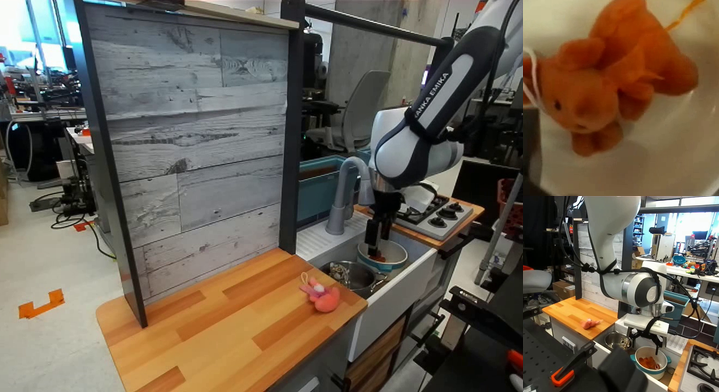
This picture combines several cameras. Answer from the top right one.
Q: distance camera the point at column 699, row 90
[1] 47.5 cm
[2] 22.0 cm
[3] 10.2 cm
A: 2
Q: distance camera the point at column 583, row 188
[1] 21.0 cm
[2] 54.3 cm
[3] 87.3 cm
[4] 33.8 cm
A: 1
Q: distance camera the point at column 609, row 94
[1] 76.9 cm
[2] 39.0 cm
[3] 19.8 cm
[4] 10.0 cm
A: 3
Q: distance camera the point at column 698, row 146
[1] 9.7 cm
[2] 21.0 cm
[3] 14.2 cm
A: 2
